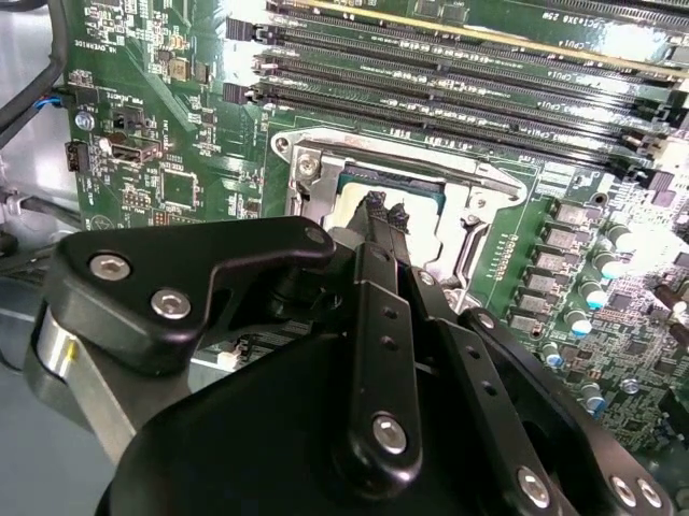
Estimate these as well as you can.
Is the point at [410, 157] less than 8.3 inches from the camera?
Yes.
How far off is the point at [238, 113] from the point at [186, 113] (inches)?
1 inch.
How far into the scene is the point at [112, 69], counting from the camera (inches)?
7 inches.
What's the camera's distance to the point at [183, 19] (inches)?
6 inches.
